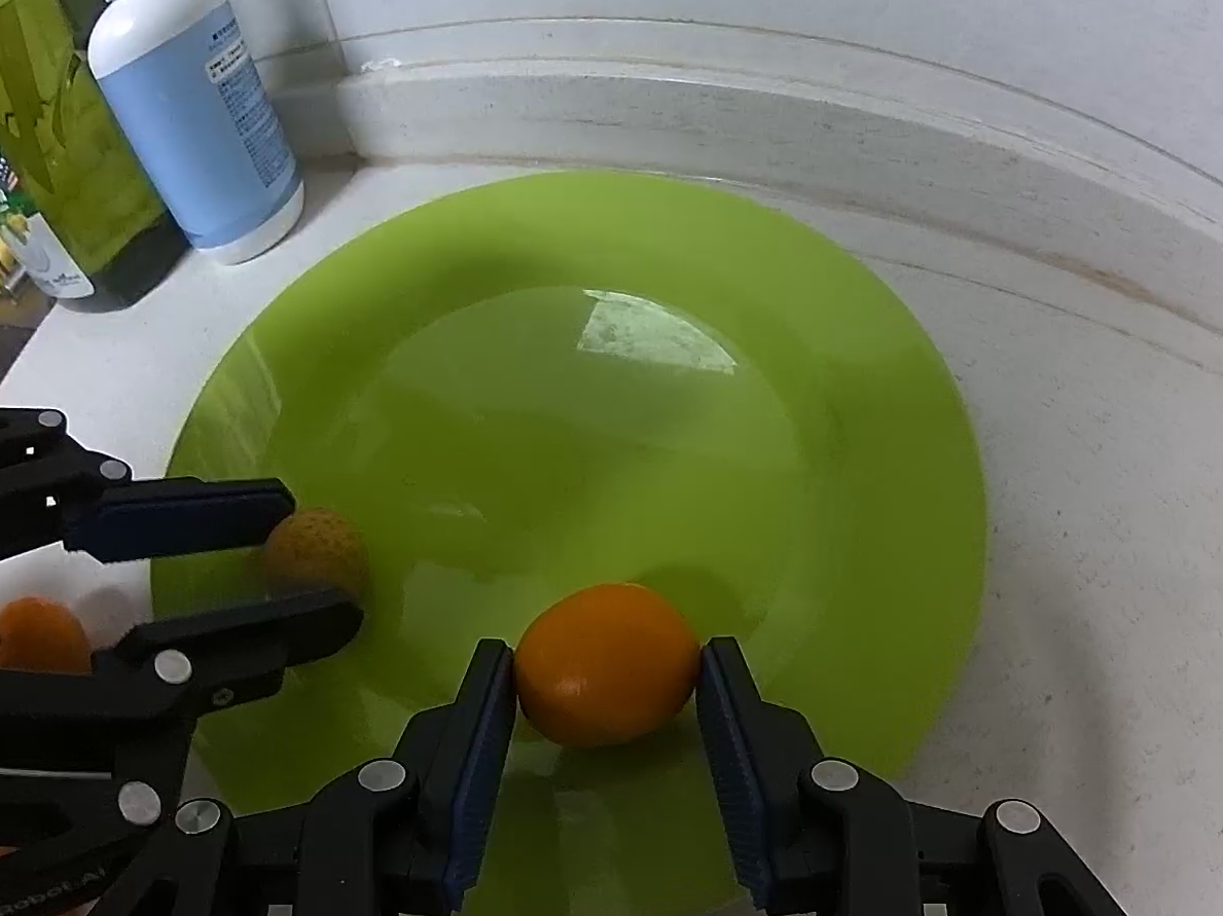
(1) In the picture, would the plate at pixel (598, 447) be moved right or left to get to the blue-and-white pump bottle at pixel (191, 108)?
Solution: left
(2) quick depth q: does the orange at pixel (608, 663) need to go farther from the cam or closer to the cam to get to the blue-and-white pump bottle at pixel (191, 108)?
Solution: farther
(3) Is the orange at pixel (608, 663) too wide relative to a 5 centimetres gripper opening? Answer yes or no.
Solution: no
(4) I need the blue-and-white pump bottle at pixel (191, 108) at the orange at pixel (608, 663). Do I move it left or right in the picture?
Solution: right
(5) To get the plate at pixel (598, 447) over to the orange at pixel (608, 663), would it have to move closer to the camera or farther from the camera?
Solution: closer
